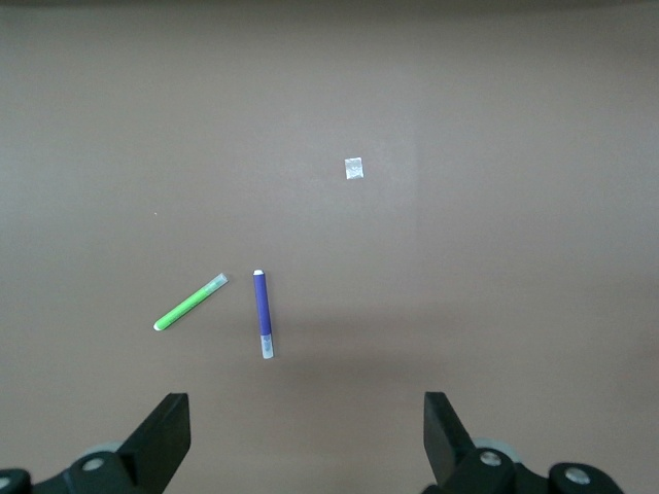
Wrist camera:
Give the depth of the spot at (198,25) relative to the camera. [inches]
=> I'd say 22.7 inches.
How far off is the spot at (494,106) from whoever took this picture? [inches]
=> It's 22.4 inches away.
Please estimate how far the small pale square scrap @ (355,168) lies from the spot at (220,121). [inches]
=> Straight line: 8.3 inches.
